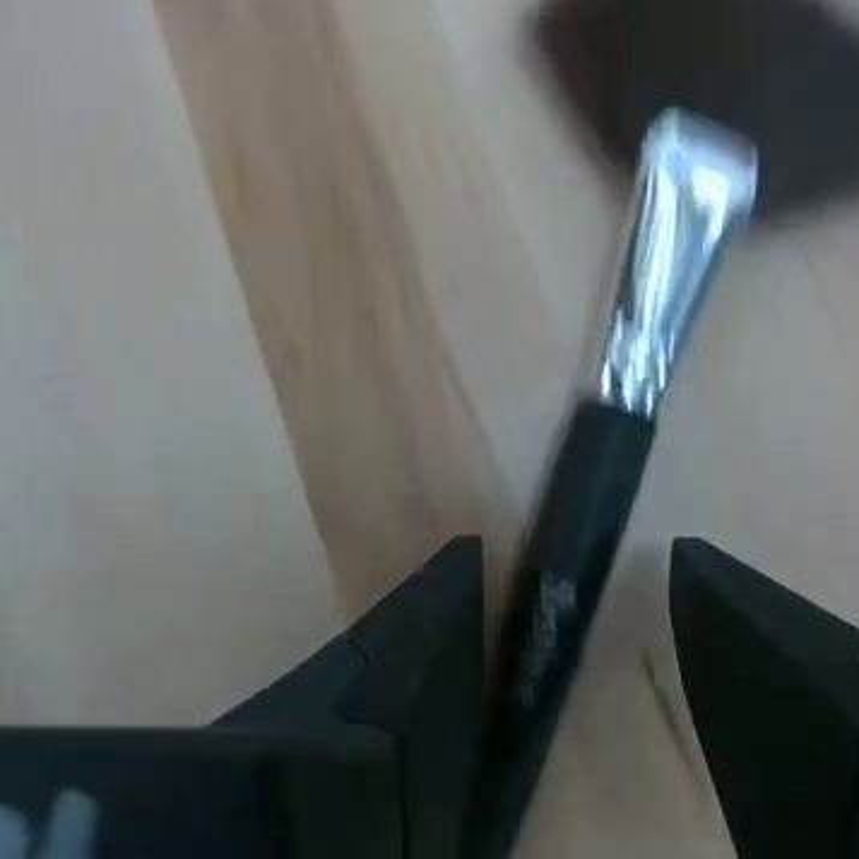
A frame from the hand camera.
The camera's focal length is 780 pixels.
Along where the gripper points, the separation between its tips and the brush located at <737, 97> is 4 centimetres.
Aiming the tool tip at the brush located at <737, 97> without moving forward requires 3 centimetres to the right and 6 centimetres up.
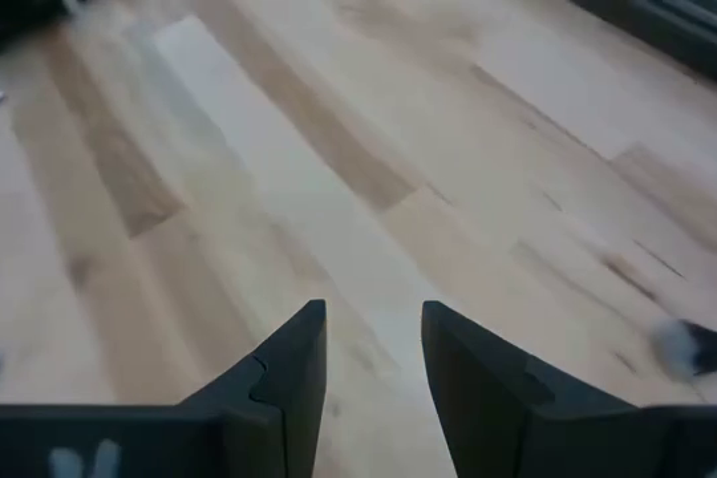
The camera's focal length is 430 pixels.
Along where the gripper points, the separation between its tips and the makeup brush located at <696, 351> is 7 centimetres.
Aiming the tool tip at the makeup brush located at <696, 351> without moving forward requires 16 centimetres to the right and 6 centimetres down.
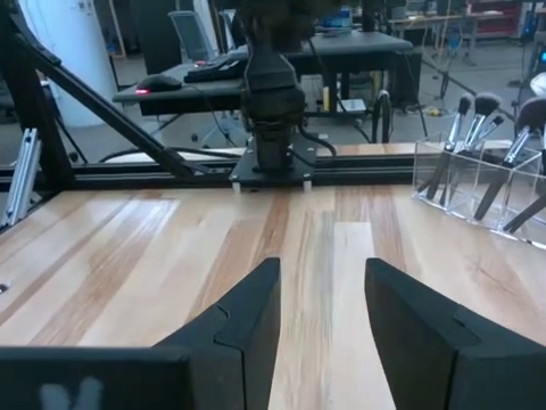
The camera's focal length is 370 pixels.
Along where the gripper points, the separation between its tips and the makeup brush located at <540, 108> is 31 centimetres.
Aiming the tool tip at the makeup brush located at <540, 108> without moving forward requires 26 centimetres to the right and 2 centimetres up.
